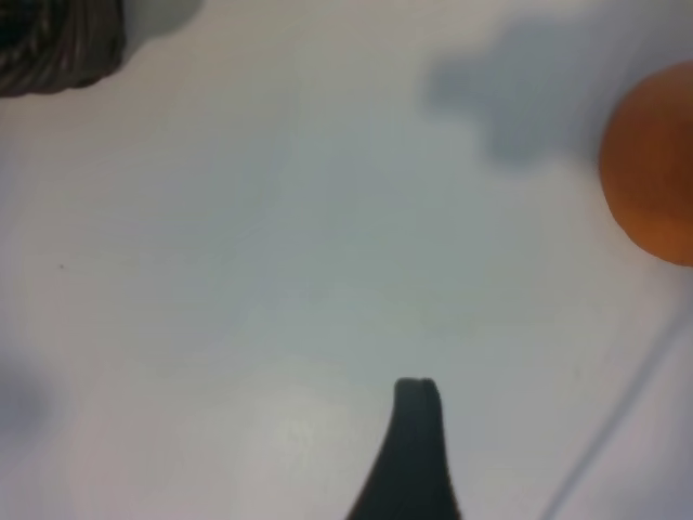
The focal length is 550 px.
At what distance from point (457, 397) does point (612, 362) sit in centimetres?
5.7

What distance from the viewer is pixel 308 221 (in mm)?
213

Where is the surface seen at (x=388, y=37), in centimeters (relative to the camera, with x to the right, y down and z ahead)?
(1.5, -8.1, 21.5)

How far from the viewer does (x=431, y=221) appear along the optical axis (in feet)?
0.691

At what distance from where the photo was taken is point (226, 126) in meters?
0.217

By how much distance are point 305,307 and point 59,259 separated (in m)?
0.099

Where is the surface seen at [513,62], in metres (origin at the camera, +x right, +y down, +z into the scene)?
(0.062, -0.070, 0.212)

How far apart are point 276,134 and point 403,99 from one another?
5.1 centimetres

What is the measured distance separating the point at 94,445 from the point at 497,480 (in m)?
0.152

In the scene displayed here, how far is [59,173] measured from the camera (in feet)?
0.725

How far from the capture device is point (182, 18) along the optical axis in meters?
0.219

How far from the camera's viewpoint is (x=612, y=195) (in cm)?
20.4

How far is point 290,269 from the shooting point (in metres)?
0.213

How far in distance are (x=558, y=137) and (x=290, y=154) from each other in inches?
3.98

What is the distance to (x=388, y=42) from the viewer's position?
215mm

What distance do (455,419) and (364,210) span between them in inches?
3.35

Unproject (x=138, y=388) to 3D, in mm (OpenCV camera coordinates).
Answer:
(-81, 54, 215)

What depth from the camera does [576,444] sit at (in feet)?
0.670
